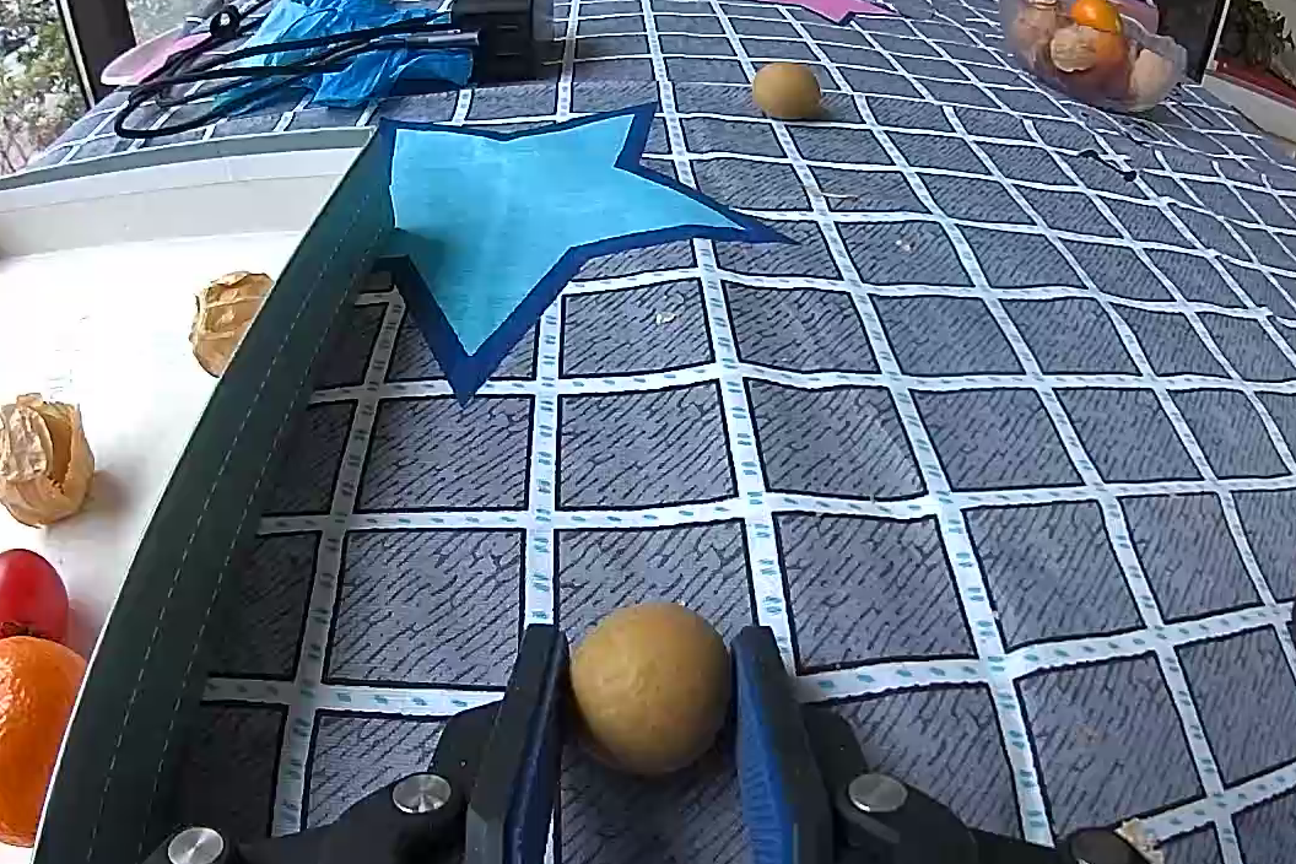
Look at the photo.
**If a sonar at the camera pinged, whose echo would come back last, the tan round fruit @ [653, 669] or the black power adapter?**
The black power adapter.

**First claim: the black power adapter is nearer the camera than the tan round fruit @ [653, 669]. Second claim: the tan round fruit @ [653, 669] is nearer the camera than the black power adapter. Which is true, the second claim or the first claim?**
The second claim.

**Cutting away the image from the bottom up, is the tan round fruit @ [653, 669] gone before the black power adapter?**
Yes.

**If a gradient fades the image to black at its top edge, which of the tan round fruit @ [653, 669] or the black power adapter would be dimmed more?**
The black power adapter.

